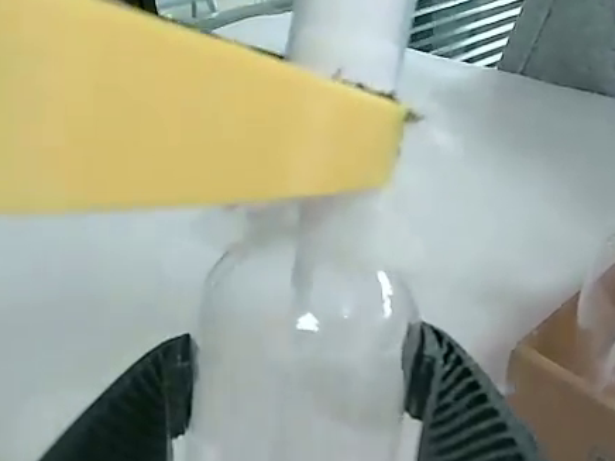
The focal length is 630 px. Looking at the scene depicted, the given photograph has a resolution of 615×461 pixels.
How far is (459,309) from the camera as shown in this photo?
317 mm

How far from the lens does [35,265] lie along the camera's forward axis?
1.250 ft

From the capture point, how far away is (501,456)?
0.093 metres

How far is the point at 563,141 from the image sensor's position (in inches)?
18.14

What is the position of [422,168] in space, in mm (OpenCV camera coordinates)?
(81, -44, 446)

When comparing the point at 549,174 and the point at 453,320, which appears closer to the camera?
the point at 453,320

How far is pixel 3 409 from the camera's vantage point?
0.286m

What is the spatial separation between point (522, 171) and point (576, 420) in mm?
259

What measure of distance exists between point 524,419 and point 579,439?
0.074 feet

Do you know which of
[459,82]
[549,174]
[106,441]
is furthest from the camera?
[459,82]

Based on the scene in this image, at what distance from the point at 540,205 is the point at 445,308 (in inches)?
4.66

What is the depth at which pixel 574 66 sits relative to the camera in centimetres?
51.3

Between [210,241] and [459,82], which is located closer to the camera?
[210,241]

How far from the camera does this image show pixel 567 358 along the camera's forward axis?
234 millimetres

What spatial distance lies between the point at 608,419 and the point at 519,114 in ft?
1.182

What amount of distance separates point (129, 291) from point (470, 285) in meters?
0.186

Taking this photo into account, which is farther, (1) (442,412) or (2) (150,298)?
(2) (150,298)

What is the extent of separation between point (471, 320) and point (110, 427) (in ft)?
0.782

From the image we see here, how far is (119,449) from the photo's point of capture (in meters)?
0.093

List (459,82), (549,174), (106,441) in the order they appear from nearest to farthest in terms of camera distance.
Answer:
(106,441)
(549,174)
(459,82)

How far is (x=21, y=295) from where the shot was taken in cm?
35.7

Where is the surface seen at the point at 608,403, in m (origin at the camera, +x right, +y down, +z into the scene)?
(0.091, 0.052, 0.188)

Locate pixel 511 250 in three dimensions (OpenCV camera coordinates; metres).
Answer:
(0.115, 0.011, 0.355)
